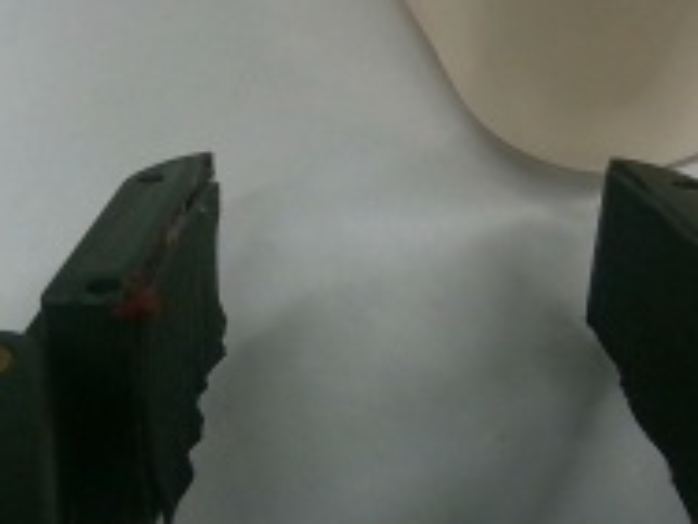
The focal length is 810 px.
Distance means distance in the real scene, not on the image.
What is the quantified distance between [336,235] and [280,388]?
0.080ft

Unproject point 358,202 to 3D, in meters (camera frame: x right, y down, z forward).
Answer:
(0.001, -0.009, 0.124)

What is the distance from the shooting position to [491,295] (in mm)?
117

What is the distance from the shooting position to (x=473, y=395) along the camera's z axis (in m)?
0.111

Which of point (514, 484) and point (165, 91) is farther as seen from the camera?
point (165, 91)

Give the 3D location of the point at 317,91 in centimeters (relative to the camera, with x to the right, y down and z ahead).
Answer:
(-0.5, -2.9, 13.4)

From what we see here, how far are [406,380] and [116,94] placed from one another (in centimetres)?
6.9

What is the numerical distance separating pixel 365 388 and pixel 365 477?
1.2 cm

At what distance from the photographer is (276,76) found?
0.136 meters

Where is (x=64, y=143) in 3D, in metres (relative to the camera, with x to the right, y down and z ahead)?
(-0.047, -0.020, 0.131)

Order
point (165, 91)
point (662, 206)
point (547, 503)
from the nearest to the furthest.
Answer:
point (662, 206)
point (547, 503)
point (165, 91)

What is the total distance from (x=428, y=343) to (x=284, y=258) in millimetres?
25

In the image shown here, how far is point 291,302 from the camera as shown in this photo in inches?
4.64

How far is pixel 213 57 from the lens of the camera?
0.138 metres

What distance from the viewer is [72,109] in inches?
5.27

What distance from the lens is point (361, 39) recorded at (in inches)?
5.45

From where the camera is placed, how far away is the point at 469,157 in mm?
127

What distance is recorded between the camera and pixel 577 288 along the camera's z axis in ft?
0.391

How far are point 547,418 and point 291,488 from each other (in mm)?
35

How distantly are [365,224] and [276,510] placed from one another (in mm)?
43

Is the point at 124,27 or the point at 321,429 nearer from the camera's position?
the point at 321,429

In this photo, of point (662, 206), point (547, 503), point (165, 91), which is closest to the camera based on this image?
point (662, 206)
